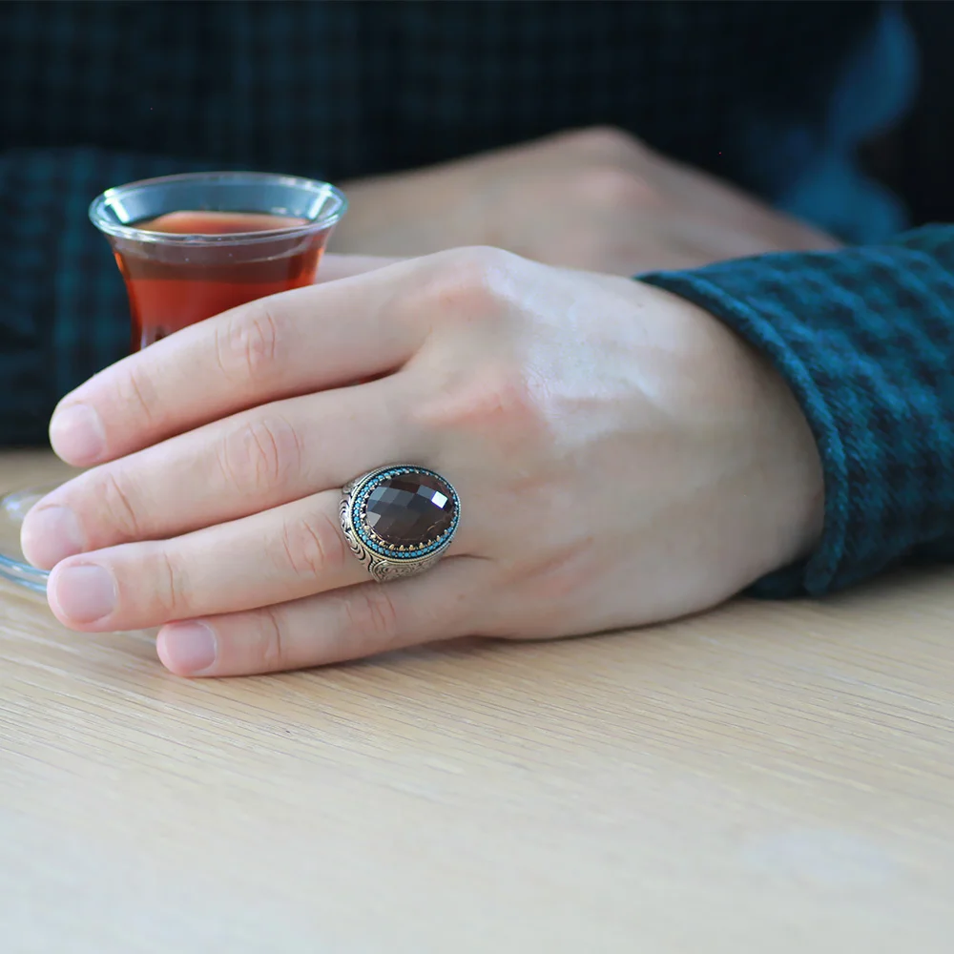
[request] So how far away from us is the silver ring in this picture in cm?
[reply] about 39.7cm
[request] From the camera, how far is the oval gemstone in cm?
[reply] about 39.7cm
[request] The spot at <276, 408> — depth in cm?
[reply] about 40.6cm
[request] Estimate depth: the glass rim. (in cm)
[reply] about 40.5cm
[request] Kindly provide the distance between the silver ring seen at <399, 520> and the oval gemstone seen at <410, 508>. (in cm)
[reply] about 0.3cm
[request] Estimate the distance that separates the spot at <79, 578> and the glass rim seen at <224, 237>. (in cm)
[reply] about 8.1cm
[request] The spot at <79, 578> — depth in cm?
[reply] about 39.8cm
